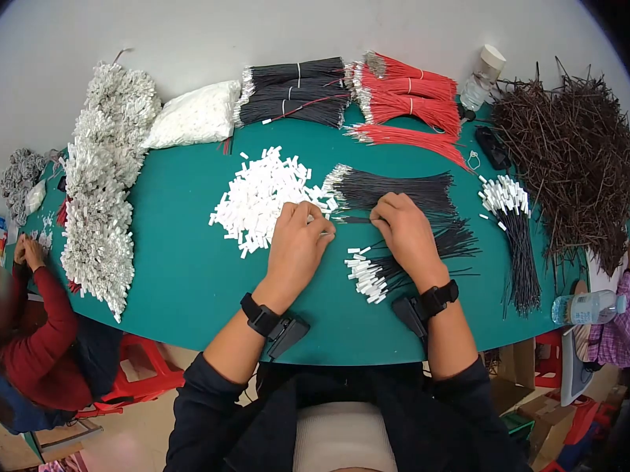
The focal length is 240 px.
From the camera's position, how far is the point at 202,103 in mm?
429

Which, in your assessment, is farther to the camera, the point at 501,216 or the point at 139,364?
the point at 139,364

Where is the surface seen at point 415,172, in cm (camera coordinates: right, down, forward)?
(19.0, -11.9, 41.8)

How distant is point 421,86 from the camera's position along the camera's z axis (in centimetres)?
41.4

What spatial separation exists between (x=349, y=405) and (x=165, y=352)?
108.8cm

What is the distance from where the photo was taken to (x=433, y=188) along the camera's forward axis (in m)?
0.40

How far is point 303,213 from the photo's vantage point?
0.34 m

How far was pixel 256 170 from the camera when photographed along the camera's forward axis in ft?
1.40

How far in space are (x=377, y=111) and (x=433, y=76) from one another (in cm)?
19.0

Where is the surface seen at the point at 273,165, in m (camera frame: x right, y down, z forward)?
(-0.074, -0.128, 0.426)

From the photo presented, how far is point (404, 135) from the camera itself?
42.8 cm

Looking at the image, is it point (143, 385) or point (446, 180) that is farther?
point (143, 385)

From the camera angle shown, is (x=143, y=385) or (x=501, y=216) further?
(x=143, y=385)

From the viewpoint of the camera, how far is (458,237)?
1.252 ft

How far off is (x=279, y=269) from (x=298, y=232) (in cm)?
5.5

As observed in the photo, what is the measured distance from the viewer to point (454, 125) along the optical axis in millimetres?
429

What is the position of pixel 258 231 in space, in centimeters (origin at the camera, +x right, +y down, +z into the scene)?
(-9.2, -0.7, 39.1)

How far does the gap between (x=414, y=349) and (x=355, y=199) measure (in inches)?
10.49

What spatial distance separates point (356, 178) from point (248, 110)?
0.871 ft

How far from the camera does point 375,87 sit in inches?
16.44

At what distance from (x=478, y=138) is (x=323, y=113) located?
1.167ft

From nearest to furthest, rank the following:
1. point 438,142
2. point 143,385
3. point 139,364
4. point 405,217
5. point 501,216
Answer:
point 405,217
point 501,216
point 438,142
point 143,385
point 139,364

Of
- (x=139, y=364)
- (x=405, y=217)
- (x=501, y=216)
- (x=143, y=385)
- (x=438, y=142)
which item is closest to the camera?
(x=405, y=217)
